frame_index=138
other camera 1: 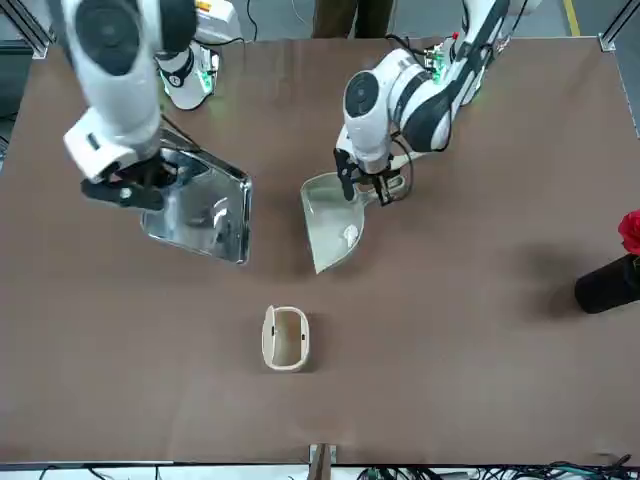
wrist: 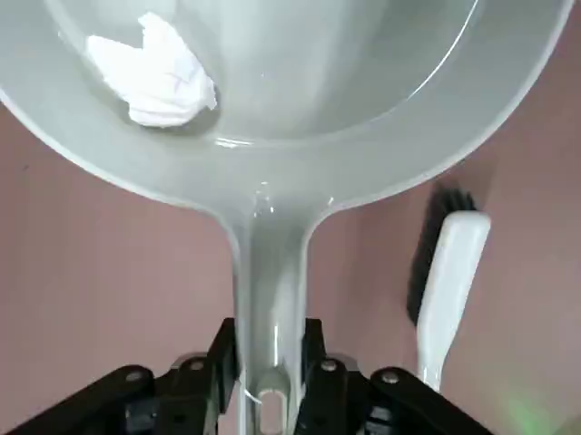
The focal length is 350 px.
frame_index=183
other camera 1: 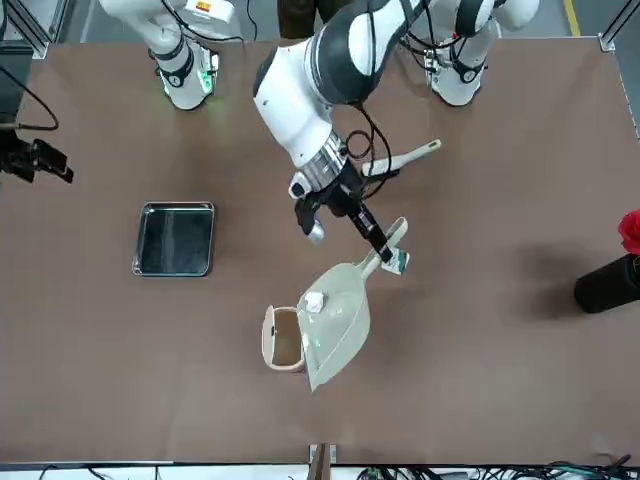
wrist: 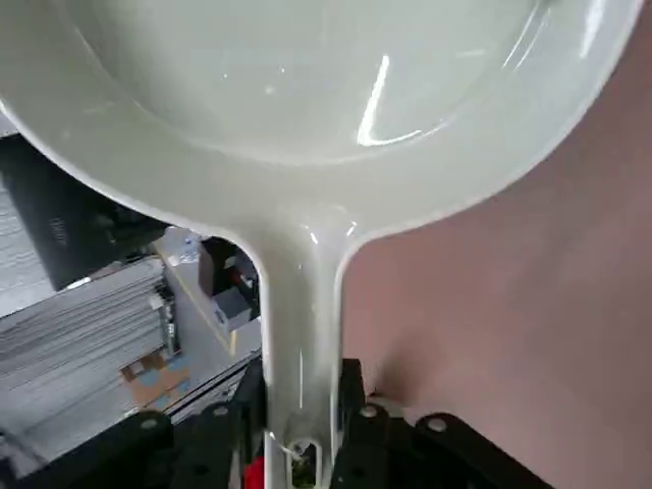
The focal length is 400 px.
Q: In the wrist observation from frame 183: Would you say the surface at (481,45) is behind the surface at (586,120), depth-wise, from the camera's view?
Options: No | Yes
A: No
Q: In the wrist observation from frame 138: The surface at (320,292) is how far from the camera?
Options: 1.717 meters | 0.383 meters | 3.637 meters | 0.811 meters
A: 0.383 meters
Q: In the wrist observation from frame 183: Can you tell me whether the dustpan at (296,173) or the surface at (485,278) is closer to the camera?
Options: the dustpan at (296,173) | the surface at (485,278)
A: the dustpan at (296,173)
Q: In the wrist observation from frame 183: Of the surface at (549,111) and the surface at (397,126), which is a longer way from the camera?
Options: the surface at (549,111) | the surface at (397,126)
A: the surface at (397,126)
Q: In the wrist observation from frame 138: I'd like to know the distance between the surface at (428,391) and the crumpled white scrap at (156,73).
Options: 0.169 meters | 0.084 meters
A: 0.169 meters
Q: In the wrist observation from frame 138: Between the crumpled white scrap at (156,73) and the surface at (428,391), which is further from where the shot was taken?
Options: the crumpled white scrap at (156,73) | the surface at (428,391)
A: the crumpled white scrap at (156,73)
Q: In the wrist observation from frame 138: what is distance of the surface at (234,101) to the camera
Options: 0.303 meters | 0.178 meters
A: 0.178 meters
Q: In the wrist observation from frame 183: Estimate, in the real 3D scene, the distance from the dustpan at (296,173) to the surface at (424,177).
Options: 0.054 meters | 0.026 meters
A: 0.054 meters
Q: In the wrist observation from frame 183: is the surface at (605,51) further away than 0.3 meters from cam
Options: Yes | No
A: No
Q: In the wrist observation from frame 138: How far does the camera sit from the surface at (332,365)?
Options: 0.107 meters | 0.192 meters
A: 0.107 meters
